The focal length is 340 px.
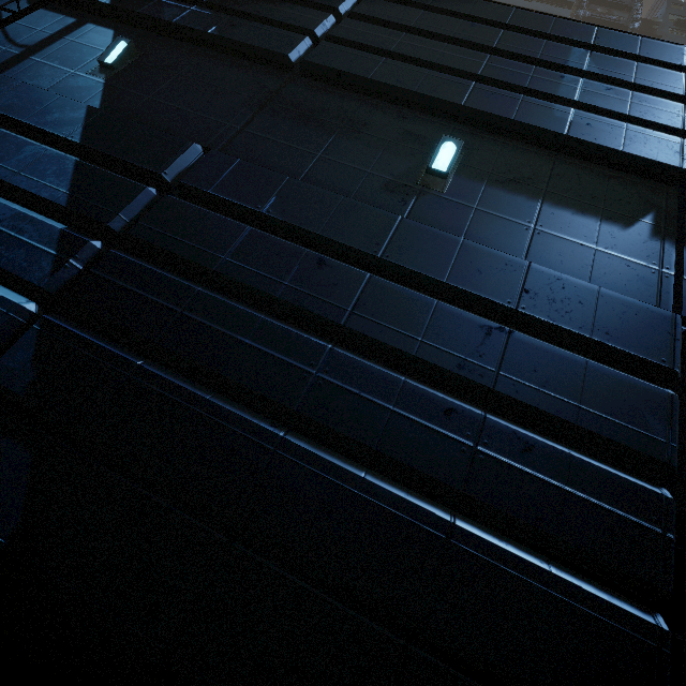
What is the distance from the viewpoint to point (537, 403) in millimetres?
3066

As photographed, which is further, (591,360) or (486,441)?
(591,360)

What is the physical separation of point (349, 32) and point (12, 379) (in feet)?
23.2

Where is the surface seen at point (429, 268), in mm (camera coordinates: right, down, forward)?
(933, -805, 3707)

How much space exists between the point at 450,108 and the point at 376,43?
1.99 meters

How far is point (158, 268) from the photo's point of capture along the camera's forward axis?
3688 millimetres

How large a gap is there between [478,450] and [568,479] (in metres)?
0.73

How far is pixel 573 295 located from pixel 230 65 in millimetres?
6366

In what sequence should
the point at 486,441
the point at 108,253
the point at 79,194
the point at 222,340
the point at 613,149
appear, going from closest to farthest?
the point at 486,441 → the point at 222,340 → the point at 108,253 → the point at 79,194 → the point at 613,149

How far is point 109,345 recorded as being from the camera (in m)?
3.26

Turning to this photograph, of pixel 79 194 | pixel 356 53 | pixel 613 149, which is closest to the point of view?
pixel 79 194

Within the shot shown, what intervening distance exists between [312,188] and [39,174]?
11.0 ft

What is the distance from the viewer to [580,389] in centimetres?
313

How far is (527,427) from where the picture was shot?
125 inches

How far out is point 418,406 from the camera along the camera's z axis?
3.03 metres

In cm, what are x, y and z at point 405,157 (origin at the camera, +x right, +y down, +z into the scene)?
(88, -262, 484)

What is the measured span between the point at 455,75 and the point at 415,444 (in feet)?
19.4

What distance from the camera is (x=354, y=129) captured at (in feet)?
16.7

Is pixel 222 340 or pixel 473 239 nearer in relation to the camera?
pixel 222 340

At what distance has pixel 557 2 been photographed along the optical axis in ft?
94.4

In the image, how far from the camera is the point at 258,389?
306cm

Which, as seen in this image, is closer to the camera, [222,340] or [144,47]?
[222,340]

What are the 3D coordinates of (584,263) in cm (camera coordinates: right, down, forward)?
(286, -95, 406)
